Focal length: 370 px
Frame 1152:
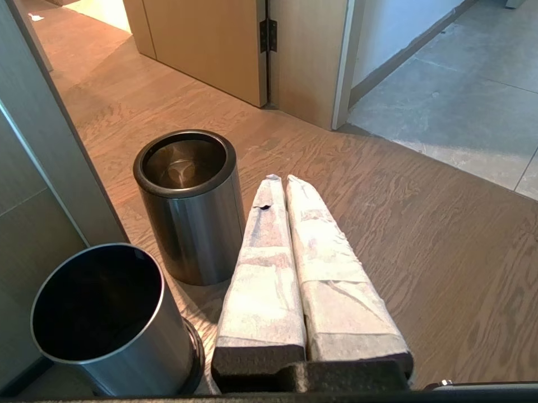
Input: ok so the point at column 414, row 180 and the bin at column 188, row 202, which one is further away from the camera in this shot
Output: the point at column 414, row 180
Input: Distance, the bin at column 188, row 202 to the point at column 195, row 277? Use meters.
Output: 0.240m
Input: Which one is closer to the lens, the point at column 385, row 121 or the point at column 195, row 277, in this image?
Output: the point at column 195, row 277
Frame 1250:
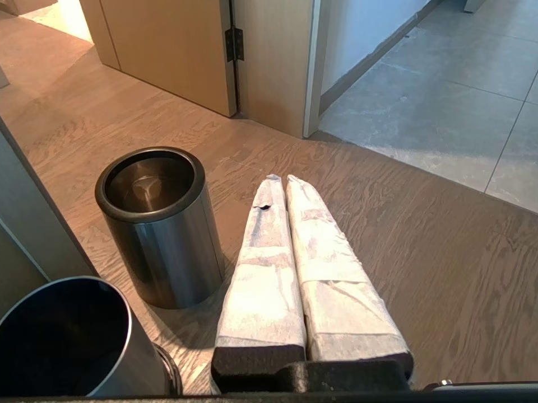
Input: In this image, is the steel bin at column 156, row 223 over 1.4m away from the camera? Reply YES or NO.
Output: NO
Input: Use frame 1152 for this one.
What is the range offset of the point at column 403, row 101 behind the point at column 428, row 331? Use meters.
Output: 0.627m
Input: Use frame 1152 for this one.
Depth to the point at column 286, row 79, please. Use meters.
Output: 1.302m
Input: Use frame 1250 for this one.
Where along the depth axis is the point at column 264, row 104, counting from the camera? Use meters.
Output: 1.289m
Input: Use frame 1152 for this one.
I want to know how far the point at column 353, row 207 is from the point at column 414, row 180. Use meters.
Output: 0.230m
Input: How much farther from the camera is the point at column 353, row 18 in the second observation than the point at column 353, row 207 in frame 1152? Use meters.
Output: 0.263m
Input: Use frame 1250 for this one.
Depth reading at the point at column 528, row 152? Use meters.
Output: 1.247m
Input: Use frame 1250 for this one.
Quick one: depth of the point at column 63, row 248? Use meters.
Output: 0.576m
